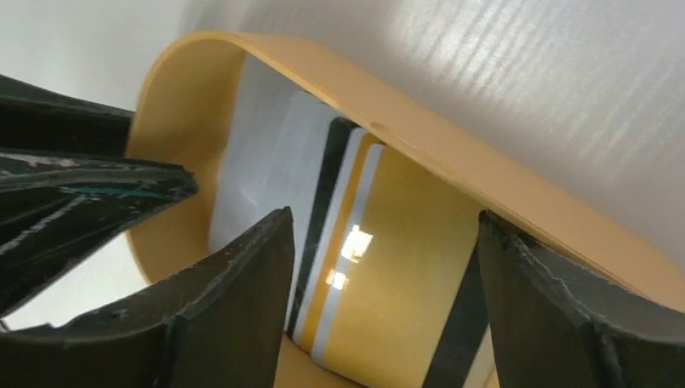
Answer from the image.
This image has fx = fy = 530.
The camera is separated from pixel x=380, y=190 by 162 mm.
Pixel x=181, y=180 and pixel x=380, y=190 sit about 70 mm from each other.
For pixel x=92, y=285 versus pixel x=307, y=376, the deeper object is pixel x=92, y=285.
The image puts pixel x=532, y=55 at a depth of 143 mm.
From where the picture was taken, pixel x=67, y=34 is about 268 mm away.
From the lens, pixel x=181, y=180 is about 184 mm away.
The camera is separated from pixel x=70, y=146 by 185 mm.
